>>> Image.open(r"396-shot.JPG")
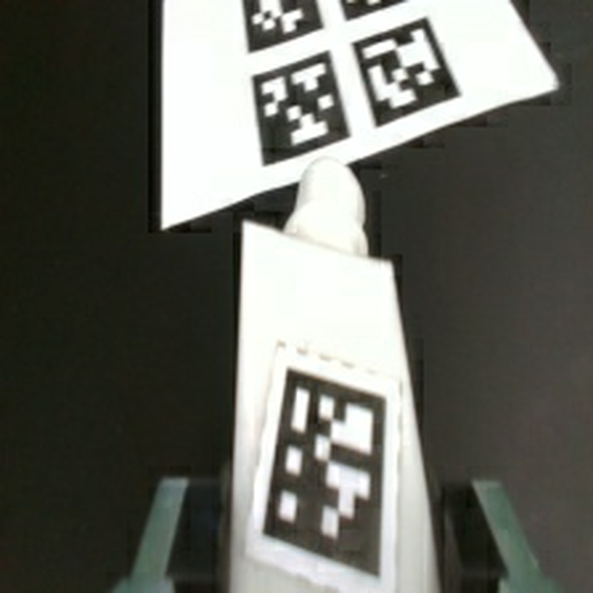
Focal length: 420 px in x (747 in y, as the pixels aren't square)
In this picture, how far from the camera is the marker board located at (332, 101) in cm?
23.6
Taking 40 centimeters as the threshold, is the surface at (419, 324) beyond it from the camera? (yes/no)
no
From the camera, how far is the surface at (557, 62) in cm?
23.2
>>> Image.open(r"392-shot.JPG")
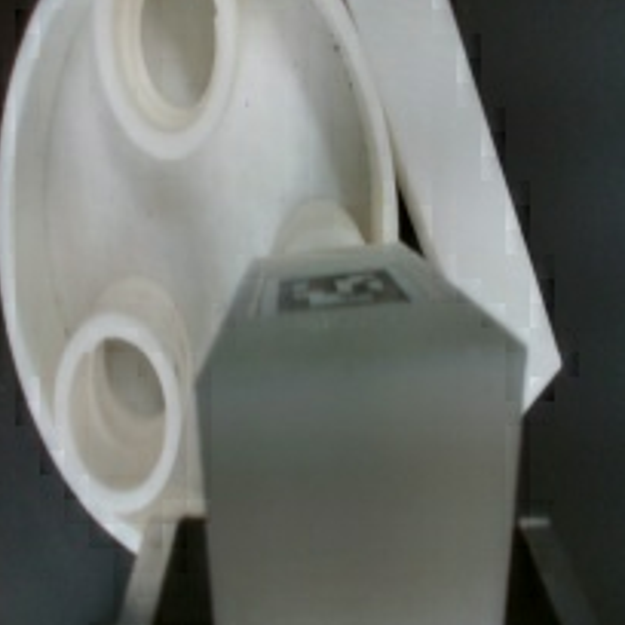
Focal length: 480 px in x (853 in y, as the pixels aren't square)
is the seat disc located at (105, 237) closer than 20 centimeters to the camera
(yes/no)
yes
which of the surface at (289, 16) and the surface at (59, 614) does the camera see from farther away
surface at (59, 614)
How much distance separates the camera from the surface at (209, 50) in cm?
13.6
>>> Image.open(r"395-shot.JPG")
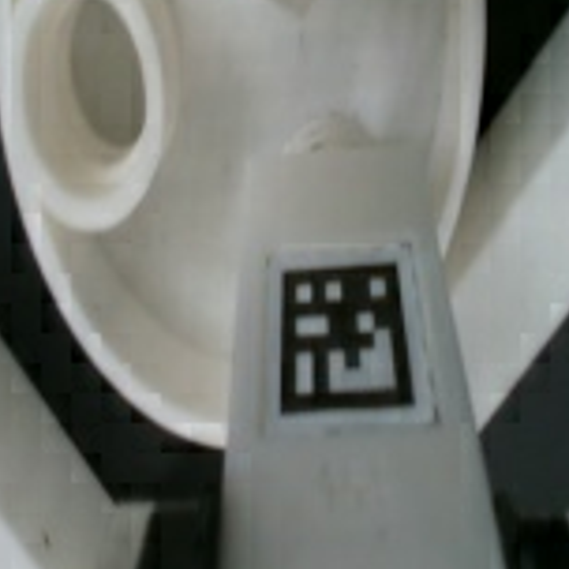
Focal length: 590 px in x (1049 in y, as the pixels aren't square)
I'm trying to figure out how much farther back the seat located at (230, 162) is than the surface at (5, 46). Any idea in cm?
2.5
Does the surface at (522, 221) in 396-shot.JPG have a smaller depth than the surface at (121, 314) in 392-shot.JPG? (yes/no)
no
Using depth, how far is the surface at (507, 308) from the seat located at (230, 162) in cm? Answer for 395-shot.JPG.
7.1
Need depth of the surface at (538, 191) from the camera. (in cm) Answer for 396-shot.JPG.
19.7
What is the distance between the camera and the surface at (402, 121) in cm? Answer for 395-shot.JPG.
14.5
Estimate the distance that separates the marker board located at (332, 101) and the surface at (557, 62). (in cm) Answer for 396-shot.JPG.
12.5
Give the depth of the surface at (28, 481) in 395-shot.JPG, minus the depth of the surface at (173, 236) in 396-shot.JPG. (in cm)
-5.2
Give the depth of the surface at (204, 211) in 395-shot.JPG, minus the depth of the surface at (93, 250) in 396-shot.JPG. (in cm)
-5.3
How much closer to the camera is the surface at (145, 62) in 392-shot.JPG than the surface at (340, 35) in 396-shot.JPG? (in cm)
12.5
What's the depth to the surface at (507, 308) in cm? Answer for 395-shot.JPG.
13.2
